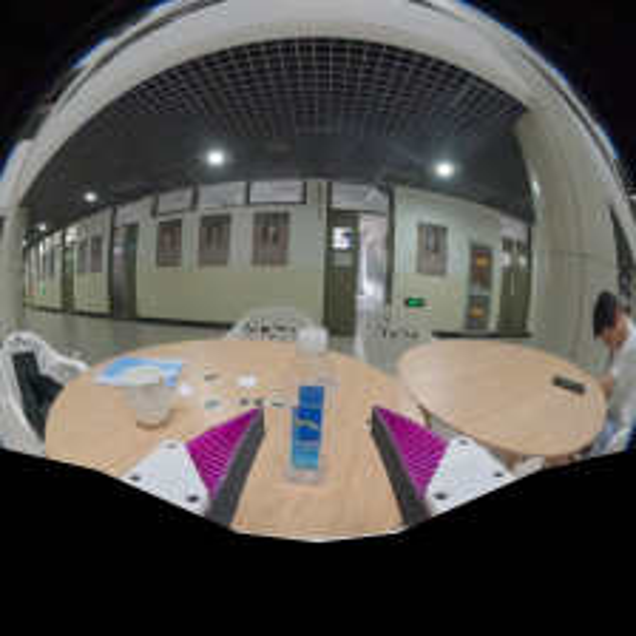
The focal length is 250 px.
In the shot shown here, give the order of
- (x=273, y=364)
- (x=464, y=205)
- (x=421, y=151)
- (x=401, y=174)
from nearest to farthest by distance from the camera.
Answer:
(x=273, y=364), (x=421, y=151), (x=401, y=174), (x=464, y=205)

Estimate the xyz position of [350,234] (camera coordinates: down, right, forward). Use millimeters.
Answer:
(-1395, 546, 4022)

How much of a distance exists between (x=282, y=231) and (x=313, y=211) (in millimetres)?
625

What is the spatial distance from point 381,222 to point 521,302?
3732 millimetres

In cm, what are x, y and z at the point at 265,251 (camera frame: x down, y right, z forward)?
(-111.5, -89.8, 407.0)

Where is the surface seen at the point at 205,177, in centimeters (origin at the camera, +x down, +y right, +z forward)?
(-219.1, -176.7, 316.1)

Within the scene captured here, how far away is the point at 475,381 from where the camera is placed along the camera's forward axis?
588 mm

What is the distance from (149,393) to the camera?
321mm

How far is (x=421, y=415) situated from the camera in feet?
1.475

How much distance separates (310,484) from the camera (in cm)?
27.5

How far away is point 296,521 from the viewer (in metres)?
0.211

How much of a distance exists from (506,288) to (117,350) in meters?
7.218

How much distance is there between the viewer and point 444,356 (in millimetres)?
817

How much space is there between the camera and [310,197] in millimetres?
3865

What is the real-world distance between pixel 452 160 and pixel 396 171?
0.940 meters

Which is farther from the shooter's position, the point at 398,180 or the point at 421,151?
the point at 398,180

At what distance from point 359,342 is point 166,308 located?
14.427 feet

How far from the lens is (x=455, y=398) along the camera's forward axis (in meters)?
0.505

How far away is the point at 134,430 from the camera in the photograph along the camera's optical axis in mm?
313

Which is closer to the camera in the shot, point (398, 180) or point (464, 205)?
point (398, 180)

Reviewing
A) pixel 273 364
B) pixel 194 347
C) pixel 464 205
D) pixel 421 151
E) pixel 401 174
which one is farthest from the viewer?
pixel 464 205

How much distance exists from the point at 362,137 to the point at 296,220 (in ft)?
6.566

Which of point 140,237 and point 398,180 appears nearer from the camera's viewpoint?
point 398,180
